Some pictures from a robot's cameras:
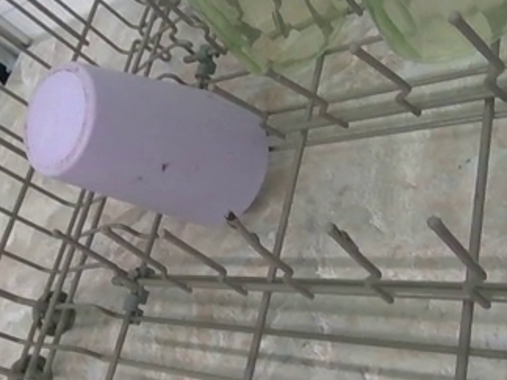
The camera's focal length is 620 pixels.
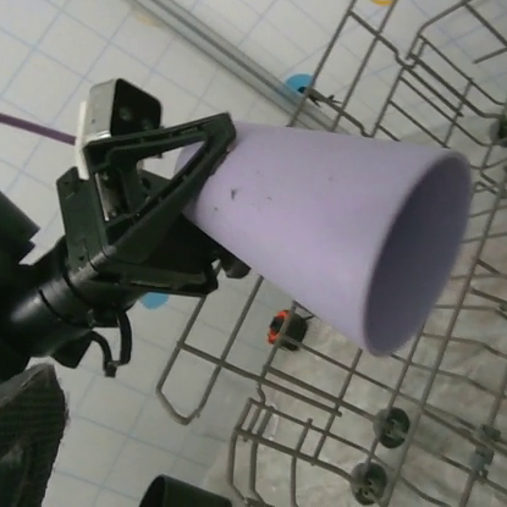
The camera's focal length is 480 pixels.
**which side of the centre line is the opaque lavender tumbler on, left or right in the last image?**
right

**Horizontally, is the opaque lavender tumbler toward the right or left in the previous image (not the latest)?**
left

